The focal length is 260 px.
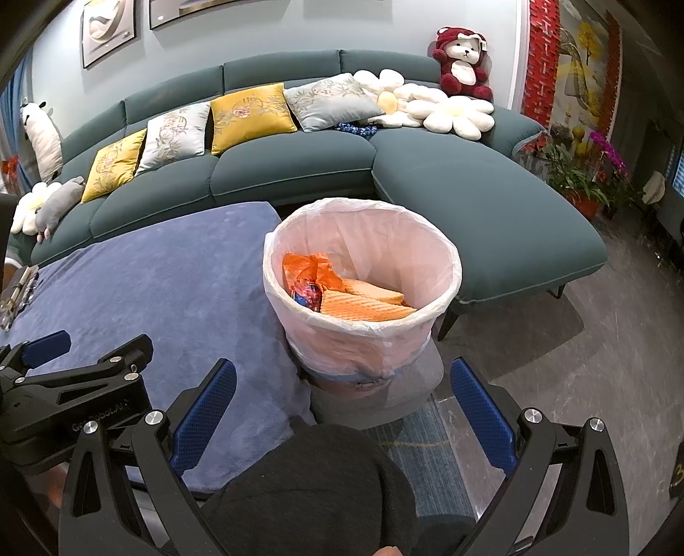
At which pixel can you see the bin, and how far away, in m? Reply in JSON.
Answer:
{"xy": [364, 342], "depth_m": 0.264}

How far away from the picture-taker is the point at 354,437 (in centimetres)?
22.2

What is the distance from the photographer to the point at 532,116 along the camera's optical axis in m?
1.18

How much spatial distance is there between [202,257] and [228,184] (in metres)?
0.62

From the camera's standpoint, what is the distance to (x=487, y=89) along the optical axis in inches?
48.69

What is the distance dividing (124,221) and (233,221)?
819mm

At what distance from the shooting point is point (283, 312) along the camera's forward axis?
0.935 ft

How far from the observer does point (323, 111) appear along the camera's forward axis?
1.07m

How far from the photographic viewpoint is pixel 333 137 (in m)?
1.03

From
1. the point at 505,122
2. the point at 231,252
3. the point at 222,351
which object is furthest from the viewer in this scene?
the point at 505,122

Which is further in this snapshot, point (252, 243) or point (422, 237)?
point (252, 243)

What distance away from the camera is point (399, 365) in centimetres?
31.9

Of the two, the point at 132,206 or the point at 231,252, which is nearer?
the point at 231,252

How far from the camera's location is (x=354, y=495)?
15.6 centimetres

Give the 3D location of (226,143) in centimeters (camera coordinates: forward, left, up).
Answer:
(106.1, 57.1, 70.1)

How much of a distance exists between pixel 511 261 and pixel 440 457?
0.54 m

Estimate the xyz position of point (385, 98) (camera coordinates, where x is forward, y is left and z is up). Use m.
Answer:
(1.236, -0.242, 1.092)

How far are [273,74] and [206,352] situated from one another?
62.67 inches
